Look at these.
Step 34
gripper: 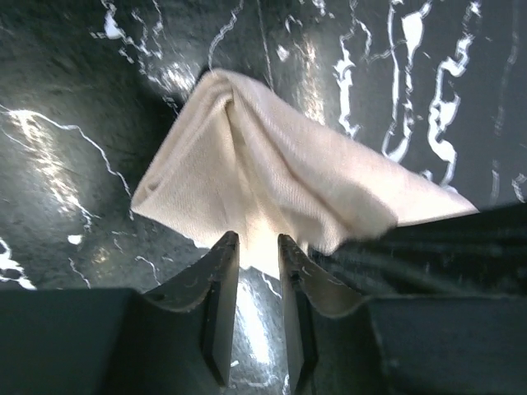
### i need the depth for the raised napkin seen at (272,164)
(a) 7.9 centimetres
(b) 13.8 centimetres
(b) 13.8 centimetres

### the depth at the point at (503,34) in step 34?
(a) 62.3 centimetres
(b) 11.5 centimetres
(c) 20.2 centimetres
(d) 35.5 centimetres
(c) 20.2 centimetres

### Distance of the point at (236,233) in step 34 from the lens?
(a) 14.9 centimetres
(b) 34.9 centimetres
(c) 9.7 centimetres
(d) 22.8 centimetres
(a) 14.9 centimetres

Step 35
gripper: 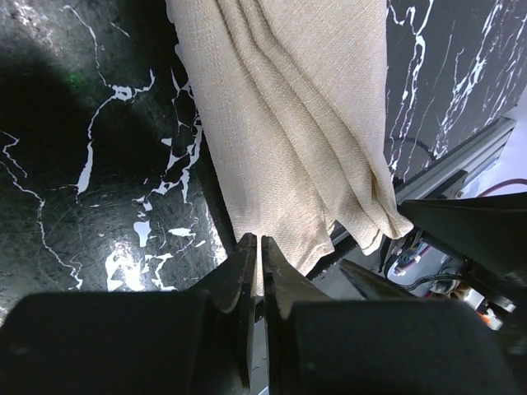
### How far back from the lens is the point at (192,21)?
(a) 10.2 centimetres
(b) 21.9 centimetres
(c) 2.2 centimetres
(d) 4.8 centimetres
(a) 10.2 centimetres

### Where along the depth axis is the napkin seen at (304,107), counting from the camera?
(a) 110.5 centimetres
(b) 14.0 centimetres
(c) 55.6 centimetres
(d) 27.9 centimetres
(b) 14.0 centimetres

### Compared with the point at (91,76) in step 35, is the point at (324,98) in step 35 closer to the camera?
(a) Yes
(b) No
(b) No

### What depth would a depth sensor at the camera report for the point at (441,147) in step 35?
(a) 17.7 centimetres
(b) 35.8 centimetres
(b) 35.8 centimetres

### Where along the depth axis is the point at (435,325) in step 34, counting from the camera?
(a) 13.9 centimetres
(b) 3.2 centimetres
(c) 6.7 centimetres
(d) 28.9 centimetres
(b) 3.2 centimetres

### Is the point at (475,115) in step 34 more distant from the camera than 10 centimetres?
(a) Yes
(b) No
(a) Yes

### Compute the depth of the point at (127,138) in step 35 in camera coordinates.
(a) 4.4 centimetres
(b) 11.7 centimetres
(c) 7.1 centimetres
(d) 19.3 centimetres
(b) 11.7 centimetres

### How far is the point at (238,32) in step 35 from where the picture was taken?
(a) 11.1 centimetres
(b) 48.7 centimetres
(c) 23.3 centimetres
(a) 11.1 centimetres

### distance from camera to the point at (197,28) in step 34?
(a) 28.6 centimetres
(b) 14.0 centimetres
(b) 14.0 centimetres

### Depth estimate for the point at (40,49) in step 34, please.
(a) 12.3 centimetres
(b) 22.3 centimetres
(a) 12.3 centimetres

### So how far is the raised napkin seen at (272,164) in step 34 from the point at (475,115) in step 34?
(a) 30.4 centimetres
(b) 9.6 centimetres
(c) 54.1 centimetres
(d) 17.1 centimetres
(d) 17.1 centimetres

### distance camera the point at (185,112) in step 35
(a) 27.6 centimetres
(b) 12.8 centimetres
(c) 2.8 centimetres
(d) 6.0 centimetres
(b) 12.8 centimetres

